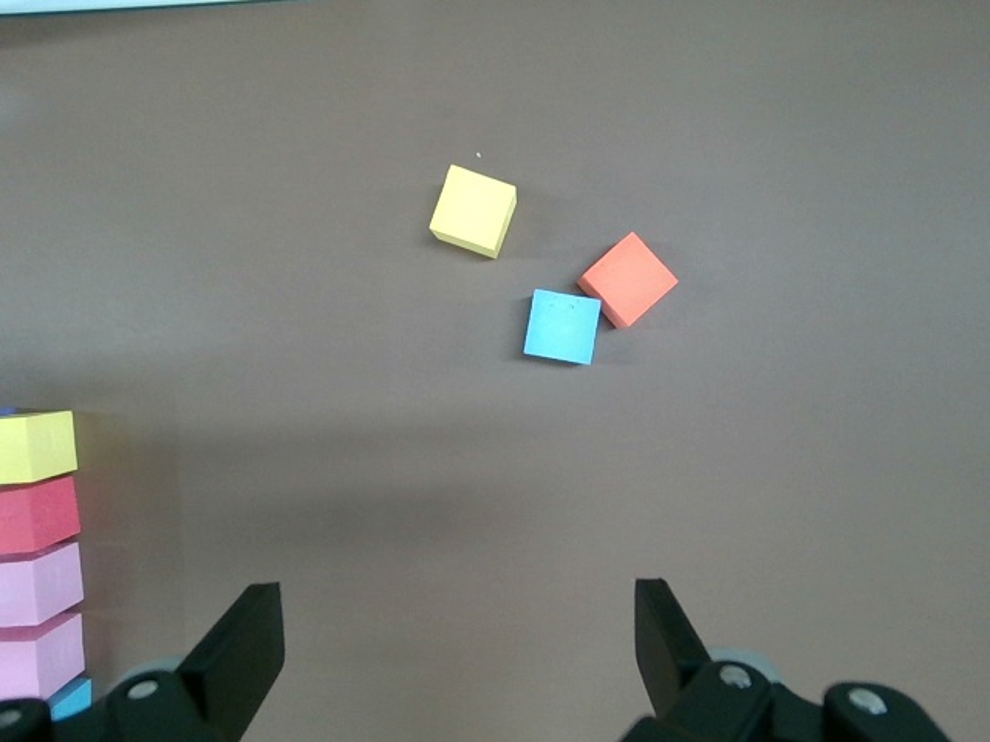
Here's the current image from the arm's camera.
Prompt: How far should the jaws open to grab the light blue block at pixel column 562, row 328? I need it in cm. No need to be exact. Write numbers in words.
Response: Six centimetres.

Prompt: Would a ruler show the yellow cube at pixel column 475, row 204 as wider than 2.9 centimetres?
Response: Yep.

